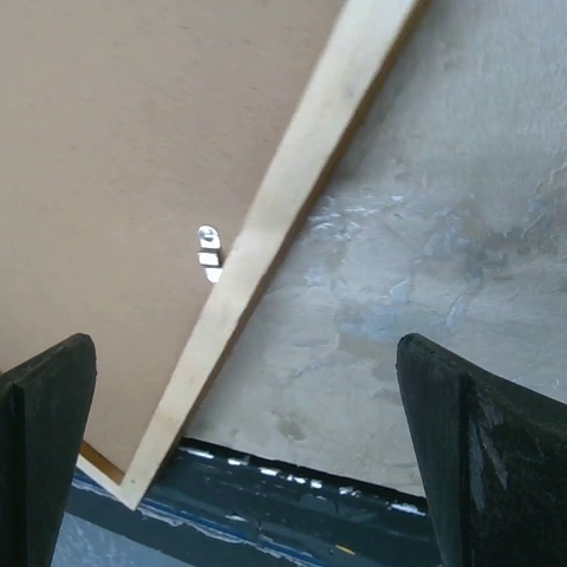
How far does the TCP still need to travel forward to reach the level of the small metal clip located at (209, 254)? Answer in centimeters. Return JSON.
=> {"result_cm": 5.7}
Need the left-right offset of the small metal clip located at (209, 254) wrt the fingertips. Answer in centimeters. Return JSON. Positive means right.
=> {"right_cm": -1.5}
